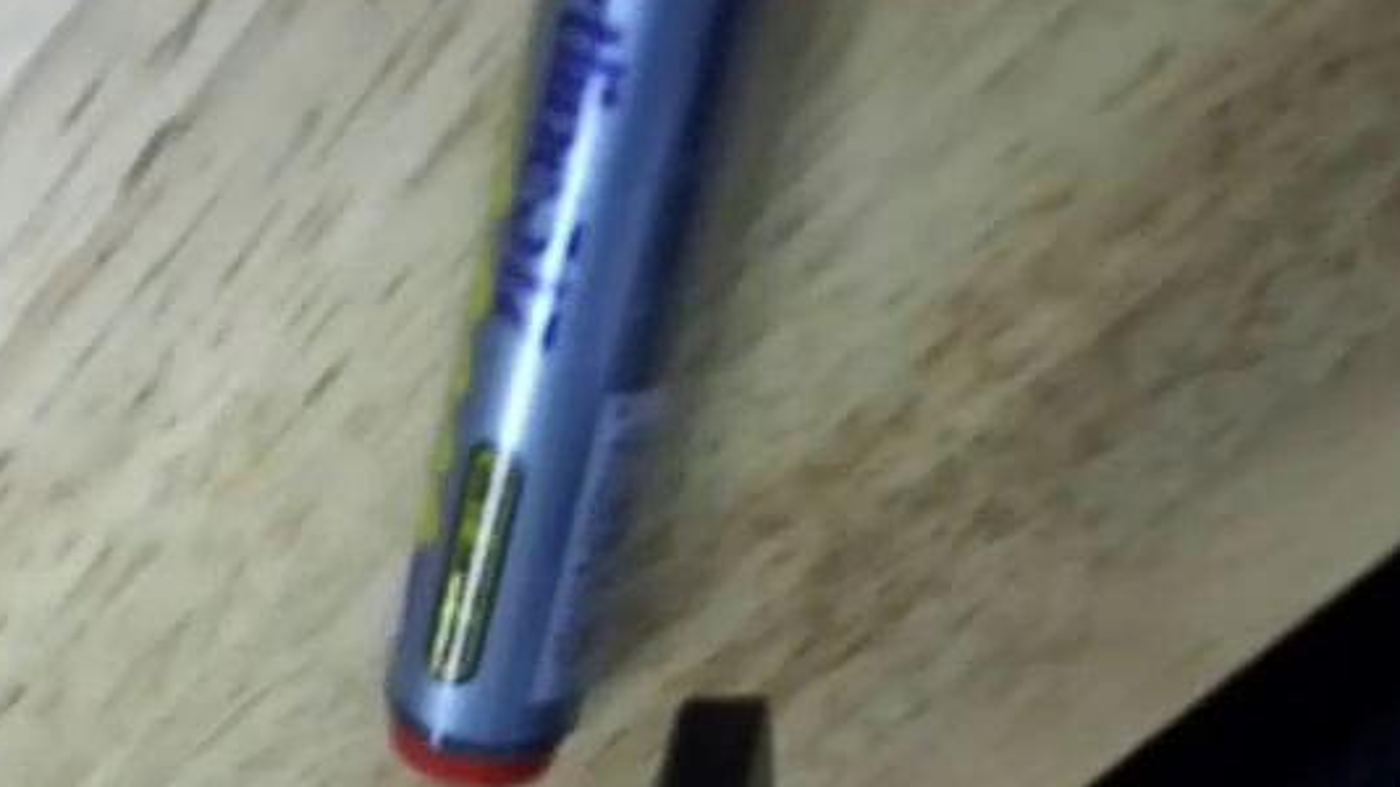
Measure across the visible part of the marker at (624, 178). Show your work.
True size: about 1.5 cm
Endpoints: (513, 151), (701, 198)
Size in pixels = sqrt((701 - 513)^2 + (198 - 151)^2) = 194 px
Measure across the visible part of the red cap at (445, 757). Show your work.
True size: about 1.3 cm
Endpoints: (397, 747), (535, 778)
Size in pixels = sqrt((535 - 397)^2 + (778 - 747)^2) = 141 px
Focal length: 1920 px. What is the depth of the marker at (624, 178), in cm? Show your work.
Depth = focal length * true size / size in pixels = 1920 * 1.5 / 194 = 14.8 cm
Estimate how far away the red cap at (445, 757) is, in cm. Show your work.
Depth = focal length * true size / size in pixels = 1920 * 1.3 / 141 = 17.7 cm
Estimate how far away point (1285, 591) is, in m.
0.197
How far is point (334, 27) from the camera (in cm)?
16.4
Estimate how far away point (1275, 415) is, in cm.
18.7
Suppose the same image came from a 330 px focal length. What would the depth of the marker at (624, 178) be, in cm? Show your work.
Depth = focal length * true size / size in pixels = 330 * 1.5 / 194 = 2.6 cm
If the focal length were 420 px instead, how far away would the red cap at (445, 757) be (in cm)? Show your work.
Depth = focal length * true size / size in pixels = 420 * 1.3 / 141 = 3.9 cm
